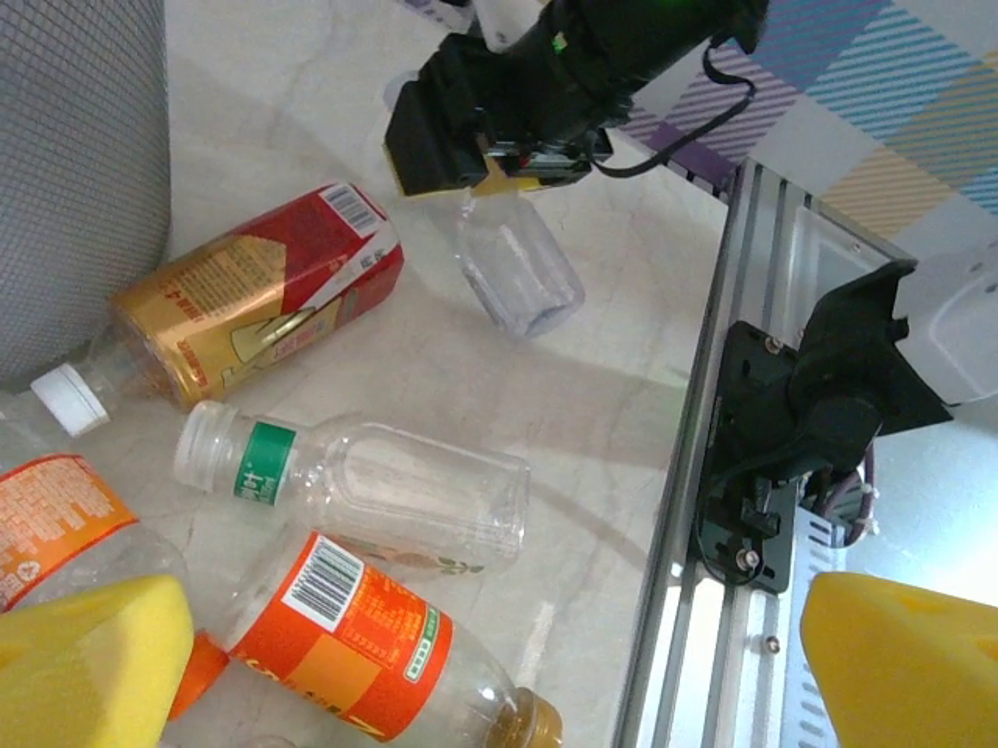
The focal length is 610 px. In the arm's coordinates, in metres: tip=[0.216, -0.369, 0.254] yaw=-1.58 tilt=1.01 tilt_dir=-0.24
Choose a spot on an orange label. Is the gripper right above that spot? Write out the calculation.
Orange label: at (359, 645)
Going straight down, the gripper lands at: (340, 675)
Offset right in the image: about 0.006 m
Offset up in the image: about 0.010 m
Image right, in the arm's axes = (cos(yaw), sin(yaw)) = (cos(-1.58), sin(-1.58)) = (-0.009, -1.000)
Image up, in the arm's axes = (-sin(yaw), cos(yaw)) = (1.000, -0.009)
Move = offset right * image right + offset up * image up = 0.006 * (-0.009, -1.000) + 0.010 * (1.000, -0.009) = (0.010, -0.006) m
Target = tip + move = (0.216, -0.369) + (0.010, -0.006) = (0.226, -0.375) m
Distance to move = sqrt(0.010^2 + (-0.006)^2) = 0.012 m
Lined up (within 0.02 m)? 0.012 < 0.02, so yes
